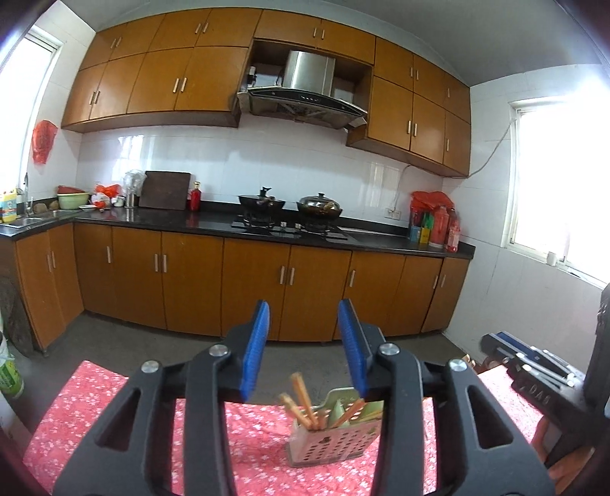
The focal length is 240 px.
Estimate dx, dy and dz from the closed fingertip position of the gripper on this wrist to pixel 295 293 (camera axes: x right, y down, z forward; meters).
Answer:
(-0.054, 0.232, 1.266)

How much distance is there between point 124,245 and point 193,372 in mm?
1473

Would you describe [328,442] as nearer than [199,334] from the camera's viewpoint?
Yes

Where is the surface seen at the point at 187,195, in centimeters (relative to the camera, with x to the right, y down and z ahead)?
(-88.9, -40.8, 159.5)

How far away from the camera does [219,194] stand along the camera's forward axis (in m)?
1.69

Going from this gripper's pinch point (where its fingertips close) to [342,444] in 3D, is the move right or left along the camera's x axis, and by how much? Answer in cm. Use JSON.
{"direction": "right", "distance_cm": 5.3}

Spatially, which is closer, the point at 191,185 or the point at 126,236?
the point at 126,236

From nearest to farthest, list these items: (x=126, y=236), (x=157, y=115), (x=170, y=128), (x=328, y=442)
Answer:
(x=328, y=442) < (x=126, y=236) < (x=157, y=115) < (x=170, y=128)

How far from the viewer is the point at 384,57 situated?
4.214 ft

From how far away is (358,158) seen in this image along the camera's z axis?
1832mm

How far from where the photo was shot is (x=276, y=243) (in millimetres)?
1294

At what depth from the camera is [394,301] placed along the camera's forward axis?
1562mm

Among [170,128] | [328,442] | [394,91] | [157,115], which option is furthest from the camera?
[170,128]

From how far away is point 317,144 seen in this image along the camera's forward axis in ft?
5.72

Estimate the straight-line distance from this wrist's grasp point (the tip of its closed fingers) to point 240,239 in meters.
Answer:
1.17

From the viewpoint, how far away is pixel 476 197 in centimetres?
160.5

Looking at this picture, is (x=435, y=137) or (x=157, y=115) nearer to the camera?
(x=157, y=115)

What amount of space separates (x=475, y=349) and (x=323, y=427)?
6.409 ft

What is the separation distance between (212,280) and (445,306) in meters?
1.81

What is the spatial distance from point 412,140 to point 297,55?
1055mm

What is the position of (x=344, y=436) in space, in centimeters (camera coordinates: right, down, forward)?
(5.2, 24.0, 22.7)

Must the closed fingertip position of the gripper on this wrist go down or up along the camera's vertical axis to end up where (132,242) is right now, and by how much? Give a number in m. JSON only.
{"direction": "up", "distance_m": 0.072}

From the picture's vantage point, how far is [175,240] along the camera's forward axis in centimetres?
117.1

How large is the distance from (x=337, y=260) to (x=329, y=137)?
103.5 centimetres

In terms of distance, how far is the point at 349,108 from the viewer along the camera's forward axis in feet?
4.25

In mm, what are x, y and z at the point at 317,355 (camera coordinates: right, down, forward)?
(87, 707, 1457)

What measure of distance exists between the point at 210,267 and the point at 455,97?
2432 mm
